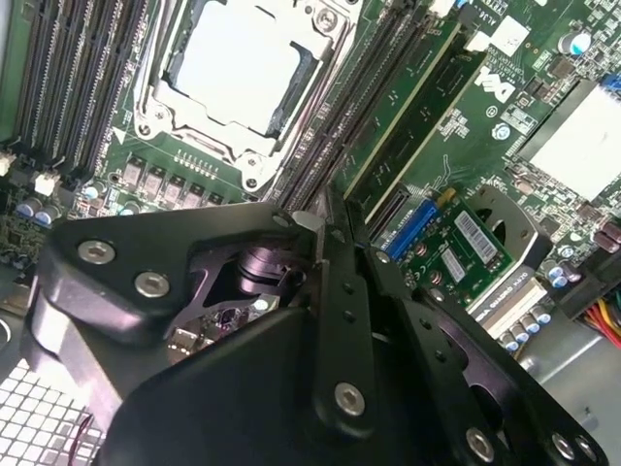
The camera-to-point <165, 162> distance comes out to 0.190 metres.
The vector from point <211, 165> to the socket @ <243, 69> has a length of 0.051 metres.
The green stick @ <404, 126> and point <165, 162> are 0.116 metres apart.
